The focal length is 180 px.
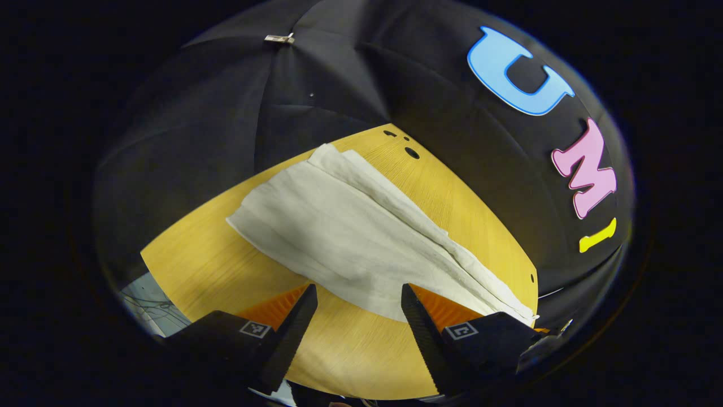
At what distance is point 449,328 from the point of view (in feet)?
0.215

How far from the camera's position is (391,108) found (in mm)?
546

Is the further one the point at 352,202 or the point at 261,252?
the point at 352,202

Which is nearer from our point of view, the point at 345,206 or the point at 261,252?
the point at 261,252

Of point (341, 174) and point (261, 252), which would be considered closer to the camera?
point (261, 252)

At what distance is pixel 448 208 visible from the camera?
0.398 m

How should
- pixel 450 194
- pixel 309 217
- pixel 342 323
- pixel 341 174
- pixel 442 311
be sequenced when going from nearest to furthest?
pixel 442 311
pixel 342 323
pixel 309 217
pixel 341 174
pixel 450 194

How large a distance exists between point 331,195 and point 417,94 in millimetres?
487

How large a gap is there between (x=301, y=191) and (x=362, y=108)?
0.480m

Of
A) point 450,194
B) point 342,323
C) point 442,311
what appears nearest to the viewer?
point 442,311

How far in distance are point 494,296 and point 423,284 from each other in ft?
0.746

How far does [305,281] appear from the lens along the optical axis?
6.69 inches

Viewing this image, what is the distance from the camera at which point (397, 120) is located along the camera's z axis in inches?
22.56

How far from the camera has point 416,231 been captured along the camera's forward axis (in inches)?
11.01

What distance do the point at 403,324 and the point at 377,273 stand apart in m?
0.087

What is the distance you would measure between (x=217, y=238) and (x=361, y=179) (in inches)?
9.33

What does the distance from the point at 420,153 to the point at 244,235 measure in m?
0.543

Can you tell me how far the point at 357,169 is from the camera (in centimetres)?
31.5

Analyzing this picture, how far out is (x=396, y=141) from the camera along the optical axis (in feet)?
1.677

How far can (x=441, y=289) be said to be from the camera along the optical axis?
0.227 m

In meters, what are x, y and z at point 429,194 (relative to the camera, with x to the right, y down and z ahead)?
(0.157, -0.031, 0.392)

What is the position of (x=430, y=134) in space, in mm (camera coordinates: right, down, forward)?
(239, -283, 547)

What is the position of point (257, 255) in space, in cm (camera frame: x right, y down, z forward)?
(-11.0, 5.9, 16.4)
